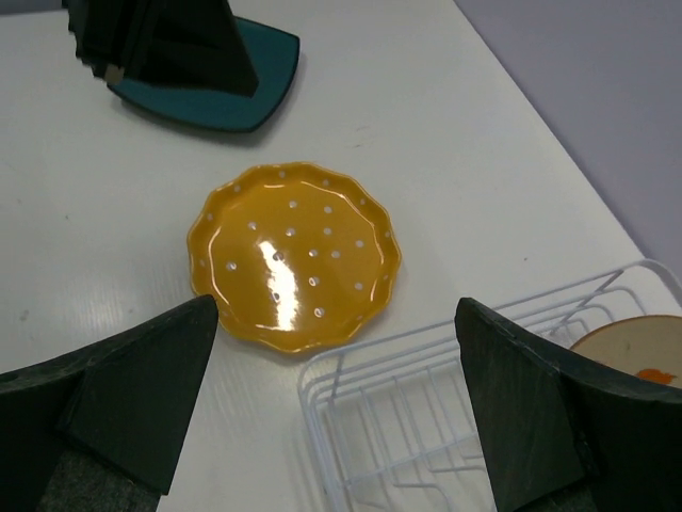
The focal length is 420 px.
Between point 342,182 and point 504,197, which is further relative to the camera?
point 504,197

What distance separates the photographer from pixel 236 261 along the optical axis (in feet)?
1.264

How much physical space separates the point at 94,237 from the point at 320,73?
0.324 metres

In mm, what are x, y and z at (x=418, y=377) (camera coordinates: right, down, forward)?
(61, 110, 373)

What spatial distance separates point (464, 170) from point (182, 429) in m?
0.438

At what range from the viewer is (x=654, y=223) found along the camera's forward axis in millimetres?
458

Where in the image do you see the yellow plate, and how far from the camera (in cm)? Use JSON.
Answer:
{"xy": [293, 256], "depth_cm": 39.8}

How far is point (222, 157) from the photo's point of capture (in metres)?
0.447

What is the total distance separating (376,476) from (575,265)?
1.001 ft

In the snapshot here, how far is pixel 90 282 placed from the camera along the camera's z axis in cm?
36.7

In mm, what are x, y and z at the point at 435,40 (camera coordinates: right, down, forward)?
(122, -304, 593)

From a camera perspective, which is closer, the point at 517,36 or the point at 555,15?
the point at 555,15

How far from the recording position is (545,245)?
0.459 m

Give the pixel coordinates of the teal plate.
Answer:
(261,64)

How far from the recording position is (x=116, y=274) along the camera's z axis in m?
0.374

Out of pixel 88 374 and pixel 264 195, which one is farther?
pixel 264 195

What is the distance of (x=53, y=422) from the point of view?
69 millimetres

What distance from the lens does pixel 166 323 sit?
4.43 inches

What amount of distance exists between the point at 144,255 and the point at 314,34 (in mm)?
371
